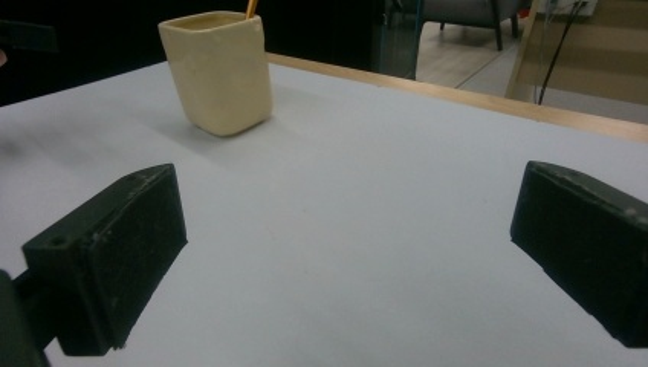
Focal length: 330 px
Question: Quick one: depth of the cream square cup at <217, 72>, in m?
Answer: 0.317 metres.

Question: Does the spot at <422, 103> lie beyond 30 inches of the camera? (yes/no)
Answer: No.

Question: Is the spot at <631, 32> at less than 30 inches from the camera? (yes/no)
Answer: No.

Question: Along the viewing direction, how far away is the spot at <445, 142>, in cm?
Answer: 33.6 centimetres.

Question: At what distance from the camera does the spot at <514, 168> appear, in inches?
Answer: 11.6 inches.

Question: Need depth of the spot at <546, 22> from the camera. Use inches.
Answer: 49.4 inches.

